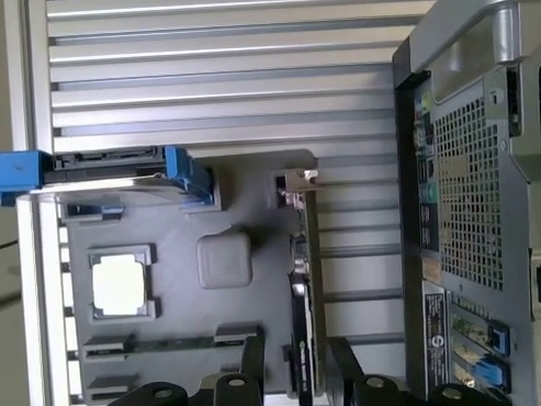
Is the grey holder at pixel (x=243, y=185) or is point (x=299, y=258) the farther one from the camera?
grey holder at pixel (x=243, y=185)

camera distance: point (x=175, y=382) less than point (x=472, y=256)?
no

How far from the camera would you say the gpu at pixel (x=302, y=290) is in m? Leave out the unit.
0.300

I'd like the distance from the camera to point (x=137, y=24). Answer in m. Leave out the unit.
0.382

